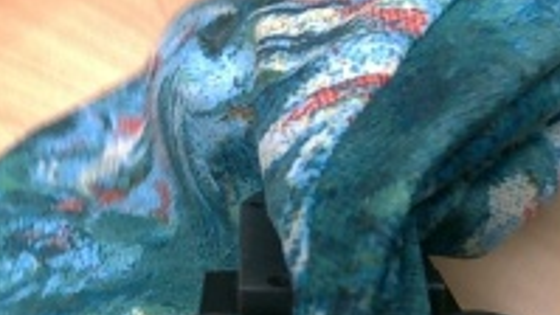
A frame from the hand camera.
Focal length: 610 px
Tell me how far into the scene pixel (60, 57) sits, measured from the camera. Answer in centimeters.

approx. 25.2 cm

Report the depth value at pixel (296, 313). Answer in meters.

approx. 0.075 m

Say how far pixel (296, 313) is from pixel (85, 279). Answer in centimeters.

approx. 10.6 cm

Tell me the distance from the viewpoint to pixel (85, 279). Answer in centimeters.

approx. 16.4 cm

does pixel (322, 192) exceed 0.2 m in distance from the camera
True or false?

false

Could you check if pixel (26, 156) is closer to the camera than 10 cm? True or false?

false

